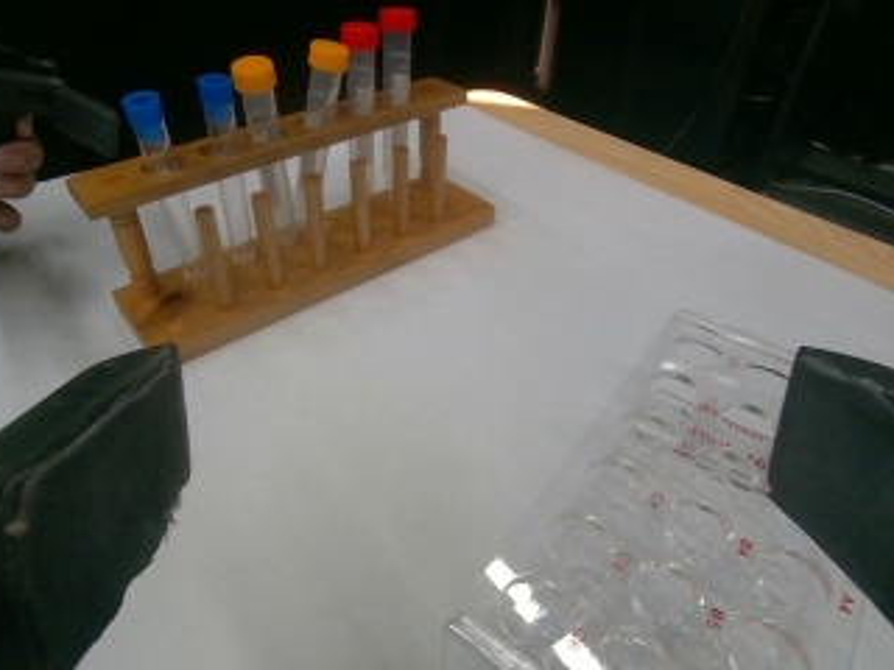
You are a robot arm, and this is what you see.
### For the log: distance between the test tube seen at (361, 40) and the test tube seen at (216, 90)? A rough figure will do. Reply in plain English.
Straight-line distance, the test tube seen at (361, 40) to the test tube seen at (216, 90): 4 inches.

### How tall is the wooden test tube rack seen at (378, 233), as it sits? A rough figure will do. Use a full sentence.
In this pose, the height of the wooden test tube rack seen at (378, 233) is 3 inches.

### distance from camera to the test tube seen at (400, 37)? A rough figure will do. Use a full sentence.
The camera sees the test tube seen at (400, 37) at a depth of 14 inches.

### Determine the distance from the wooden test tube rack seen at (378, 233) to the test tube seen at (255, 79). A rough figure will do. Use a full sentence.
Going straight from the wooden test tube rack seen at (378, 233) to the test tube seen at (255, 79) covers 5 inches.

